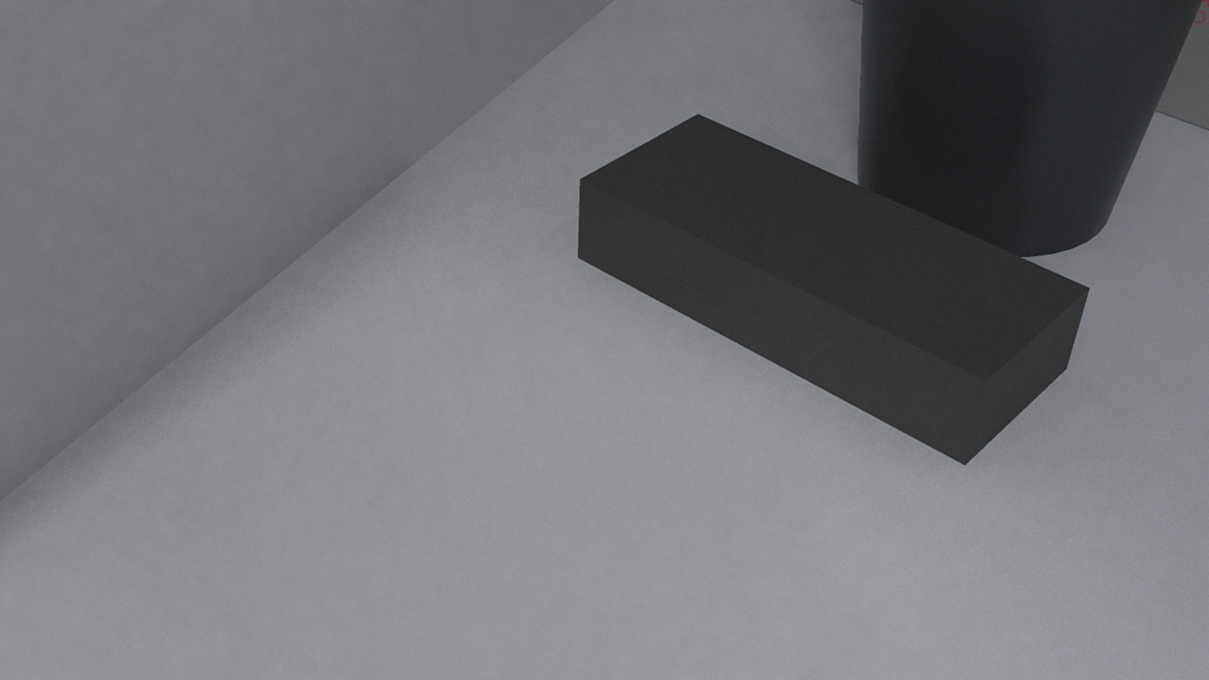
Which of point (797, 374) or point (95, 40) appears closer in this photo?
point (95, 40)

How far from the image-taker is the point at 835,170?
34.4 centimetres

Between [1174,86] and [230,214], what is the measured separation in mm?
230

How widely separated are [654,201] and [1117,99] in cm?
9.3

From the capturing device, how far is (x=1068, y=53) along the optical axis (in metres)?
0.28

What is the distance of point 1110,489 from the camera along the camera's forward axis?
0.854 ft

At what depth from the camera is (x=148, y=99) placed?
251 mm

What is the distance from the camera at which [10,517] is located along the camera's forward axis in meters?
0.25

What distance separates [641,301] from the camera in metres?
0.30

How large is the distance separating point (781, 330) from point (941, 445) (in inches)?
1.45

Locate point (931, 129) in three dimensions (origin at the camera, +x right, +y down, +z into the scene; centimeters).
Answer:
(6.7, -4.3, 30.4)

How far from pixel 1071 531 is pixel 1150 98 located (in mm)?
100

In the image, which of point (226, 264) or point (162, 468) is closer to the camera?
point (162, 468)

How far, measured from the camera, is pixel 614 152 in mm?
347

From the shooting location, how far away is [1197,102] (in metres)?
0.36

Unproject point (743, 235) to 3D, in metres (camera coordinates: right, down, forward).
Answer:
(0.027, -0.020, 0.286)

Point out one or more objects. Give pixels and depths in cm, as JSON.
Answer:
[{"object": "block", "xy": [832, 282], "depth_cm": 27.4}]

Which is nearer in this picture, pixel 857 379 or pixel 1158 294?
pixel 857 379
